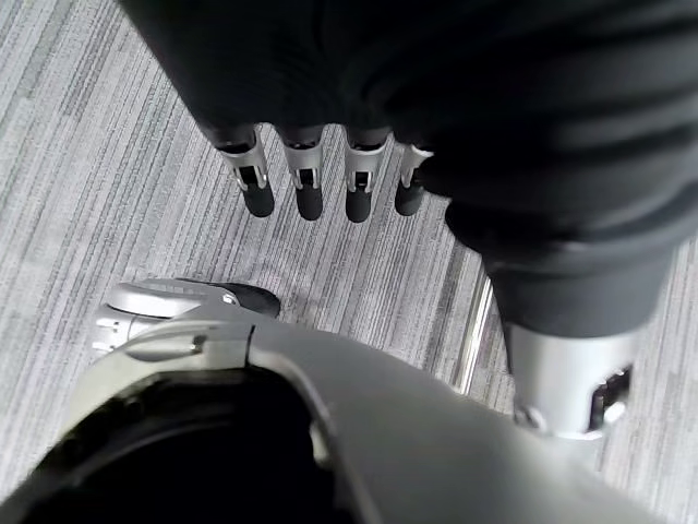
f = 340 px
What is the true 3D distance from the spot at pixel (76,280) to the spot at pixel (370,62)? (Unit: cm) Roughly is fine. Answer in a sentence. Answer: My estimate is 60cm.
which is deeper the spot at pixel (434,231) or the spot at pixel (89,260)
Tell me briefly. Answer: The spot at pixel (434,231), I'd say.
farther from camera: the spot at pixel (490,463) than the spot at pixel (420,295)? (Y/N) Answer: N
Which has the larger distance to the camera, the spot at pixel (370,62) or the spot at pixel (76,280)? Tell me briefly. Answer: The spot at pixel (76,280), I'd say.
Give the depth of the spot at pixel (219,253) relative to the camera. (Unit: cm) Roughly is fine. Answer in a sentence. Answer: The spot at pixel (219,253) sits about 56cm away.
